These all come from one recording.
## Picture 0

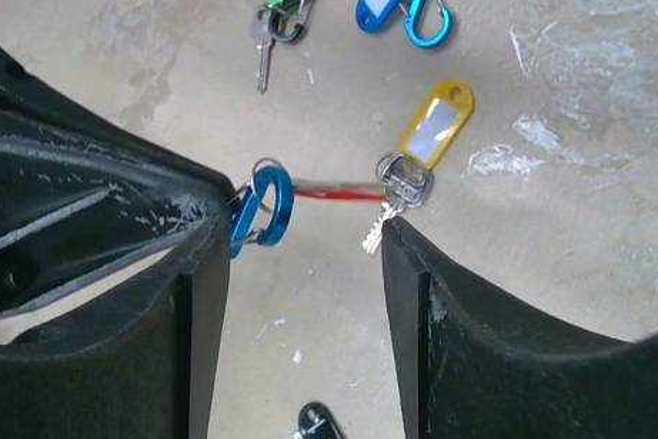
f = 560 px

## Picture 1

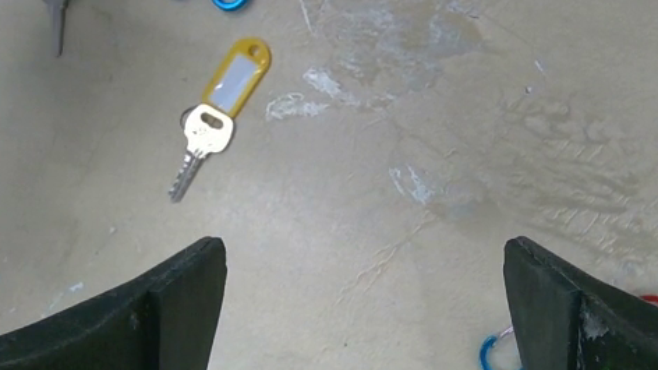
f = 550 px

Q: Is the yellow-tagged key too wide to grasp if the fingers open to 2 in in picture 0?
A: No.
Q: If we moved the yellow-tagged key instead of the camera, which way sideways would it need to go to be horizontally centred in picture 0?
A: left
